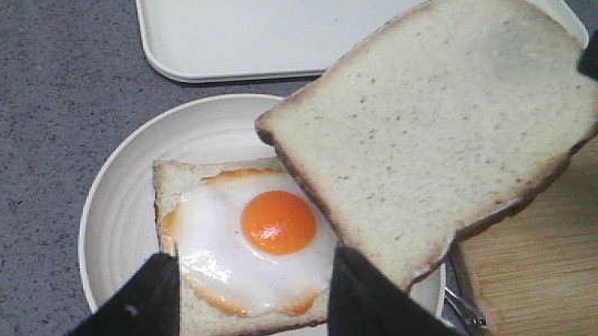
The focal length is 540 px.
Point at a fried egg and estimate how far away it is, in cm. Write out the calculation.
Pixel: (255, 244)
Opposite edges: (202, 183), (305, 311)
Size in pixels = √((305 - 202)² + (311 - 183)²) = 164 px
Actual size ≈ 9.0 cm
Depth = focal length × actual size / size in pixels = 540 × 9.0 / 164 = 29.6 cm
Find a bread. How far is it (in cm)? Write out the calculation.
Pixel: (449, 116)
Opposite edges: (323, 211), (566, 32)
Size in pixels = √((566 - 323)² + (211 - 32)²) = 302 px
Actual size ≈ 13.7 cm
Depth = focal length × actual size / size in pixels = 540 × 13.7 / 302 = 24.5 cm
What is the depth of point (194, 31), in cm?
41.2
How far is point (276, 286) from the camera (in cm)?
28.3
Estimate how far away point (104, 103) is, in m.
0.36
